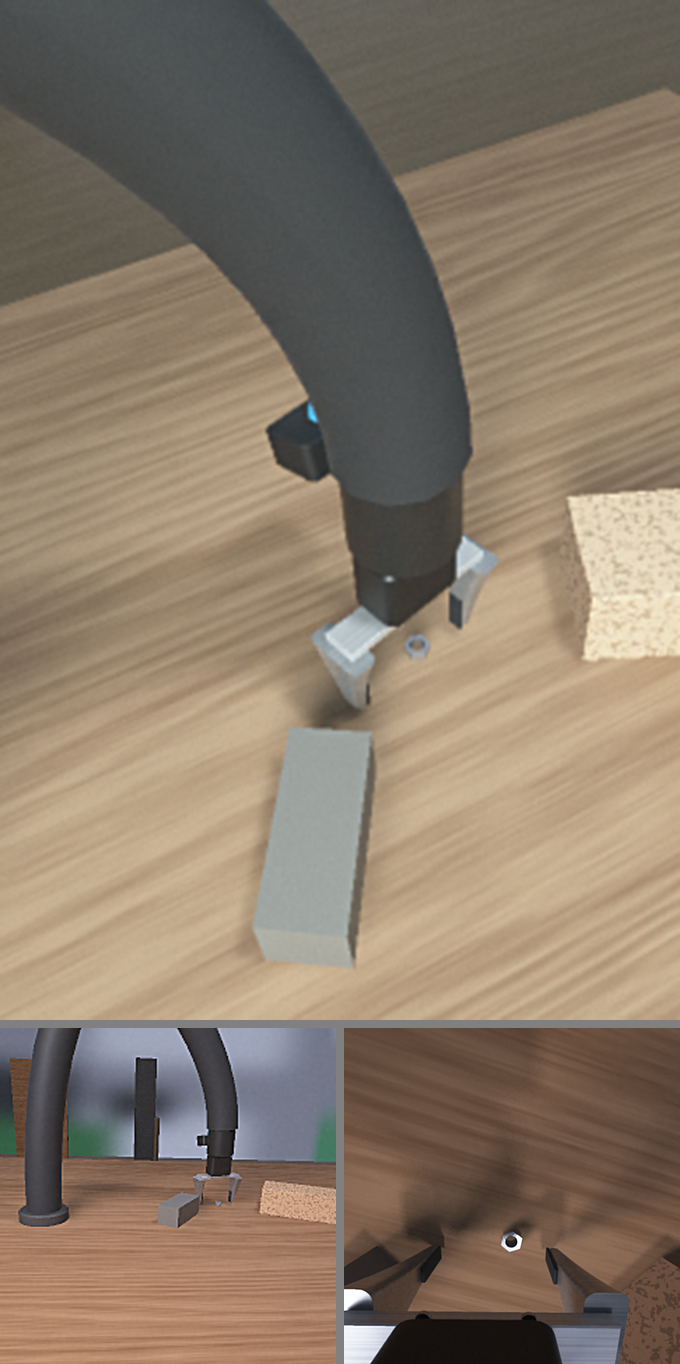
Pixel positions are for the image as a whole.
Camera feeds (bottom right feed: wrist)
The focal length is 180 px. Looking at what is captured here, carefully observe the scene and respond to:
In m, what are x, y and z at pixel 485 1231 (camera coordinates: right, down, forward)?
(-0.019, 0.025, 0.131)

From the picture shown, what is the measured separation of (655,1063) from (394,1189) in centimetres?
18.4

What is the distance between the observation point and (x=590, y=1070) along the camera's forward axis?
111mm

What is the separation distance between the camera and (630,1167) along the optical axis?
0.403 feet

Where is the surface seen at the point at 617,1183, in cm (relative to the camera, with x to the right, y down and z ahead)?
(7.2, -0.8, 12.5)

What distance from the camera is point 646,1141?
12.0 centimetres

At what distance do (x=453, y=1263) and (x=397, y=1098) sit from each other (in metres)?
0.12

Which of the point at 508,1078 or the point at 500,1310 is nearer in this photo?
the point at 508,1078

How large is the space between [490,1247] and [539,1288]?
5.0 cm

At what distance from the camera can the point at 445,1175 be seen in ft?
0.40

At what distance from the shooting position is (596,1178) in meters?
0.12

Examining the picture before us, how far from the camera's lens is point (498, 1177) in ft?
0.40

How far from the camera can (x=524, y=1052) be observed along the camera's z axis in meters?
0.11

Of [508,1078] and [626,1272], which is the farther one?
[626,1272]

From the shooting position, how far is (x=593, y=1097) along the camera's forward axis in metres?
0.11

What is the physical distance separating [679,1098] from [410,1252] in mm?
208
